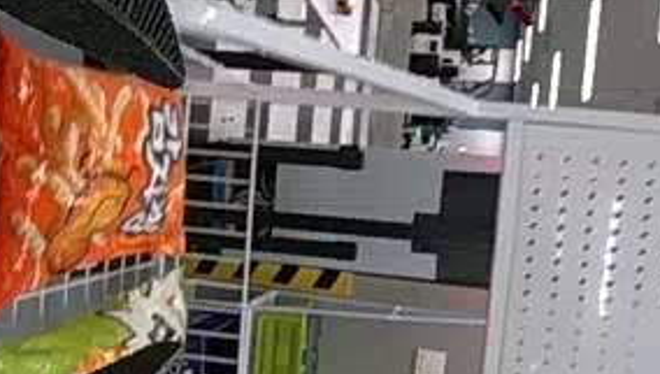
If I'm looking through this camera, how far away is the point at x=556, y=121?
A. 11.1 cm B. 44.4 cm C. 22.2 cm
B
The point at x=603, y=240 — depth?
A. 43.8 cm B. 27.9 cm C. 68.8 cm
A
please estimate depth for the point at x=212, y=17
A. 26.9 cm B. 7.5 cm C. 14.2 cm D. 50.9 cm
A
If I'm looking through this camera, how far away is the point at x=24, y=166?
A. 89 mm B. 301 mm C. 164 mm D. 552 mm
B
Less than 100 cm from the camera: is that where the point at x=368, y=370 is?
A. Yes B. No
B
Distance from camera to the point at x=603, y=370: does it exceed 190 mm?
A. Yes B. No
A
